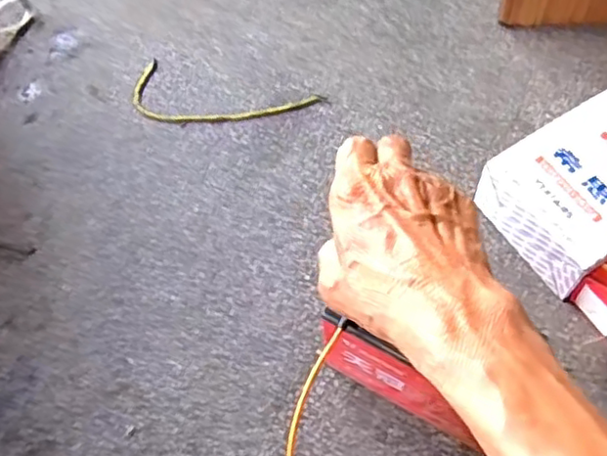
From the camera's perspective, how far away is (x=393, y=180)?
313mm

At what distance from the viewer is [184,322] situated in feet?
2.448

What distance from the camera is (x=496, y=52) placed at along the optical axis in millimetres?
885

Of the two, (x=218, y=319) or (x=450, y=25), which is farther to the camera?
(x=450, y=25)

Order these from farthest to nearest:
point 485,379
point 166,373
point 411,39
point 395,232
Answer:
point 411,39, point 166,373, point 395,232, point 485,379

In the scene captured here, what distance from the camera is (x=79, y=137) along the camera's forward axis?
88.2cm

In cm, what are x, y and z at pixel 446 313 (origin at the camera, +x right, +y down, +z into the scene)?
(5.8, 3.5, 26.1)

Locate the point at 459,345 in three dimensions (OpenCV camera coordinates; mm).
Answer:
(62, 46, 252)

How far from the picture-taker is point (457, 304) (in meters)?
0.263

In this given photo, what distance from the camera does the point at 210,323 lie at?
74.2cm

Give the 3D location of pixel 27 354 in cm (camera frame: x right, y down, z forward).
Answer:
(-31.3, 14.4, 74.2)

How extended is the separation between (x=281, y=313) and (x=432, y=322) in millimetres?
485

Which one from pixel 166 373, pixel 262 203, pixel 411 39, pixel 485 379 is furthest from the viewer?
pixel 411 39

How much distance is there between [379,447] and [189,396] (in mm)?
214

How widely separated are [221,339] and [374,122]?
13.52 inches

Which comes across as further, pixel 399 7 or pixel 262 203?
pixel 399 7

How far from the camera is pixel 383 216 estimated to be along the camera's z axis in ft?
0.985

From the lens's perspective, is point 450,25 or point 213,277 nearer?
point 213,277

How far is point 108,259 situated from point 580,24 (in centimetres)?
71.4

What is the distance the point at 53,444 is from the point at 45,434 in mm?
15

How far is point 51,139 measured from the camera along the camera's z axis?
887mm

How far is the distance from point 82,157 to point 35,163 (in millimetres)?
62

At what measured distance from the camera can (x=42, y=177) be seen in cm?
84.9
